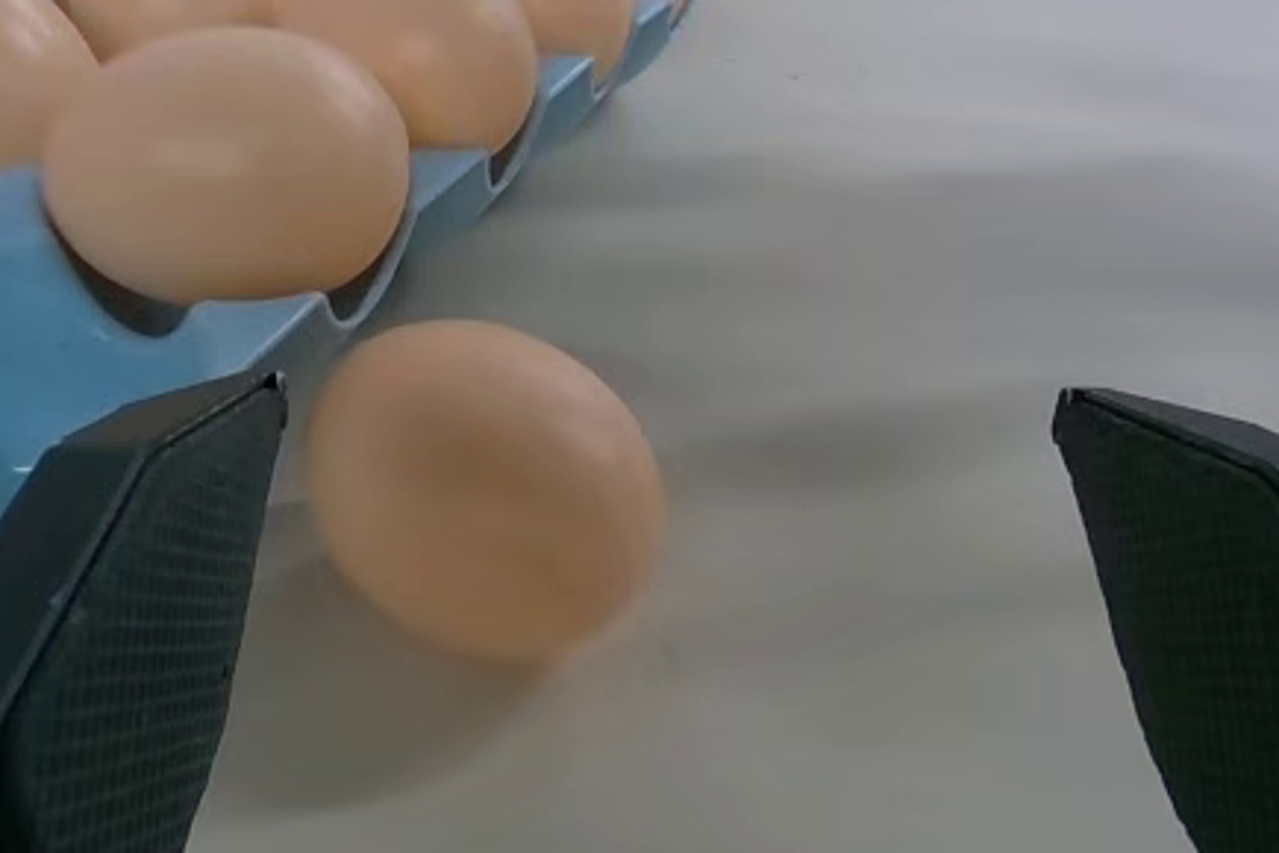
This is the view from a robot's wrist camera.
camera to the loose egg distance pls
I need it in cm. 14.0 cm
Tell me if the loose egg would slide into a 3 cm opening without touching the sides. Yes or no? no
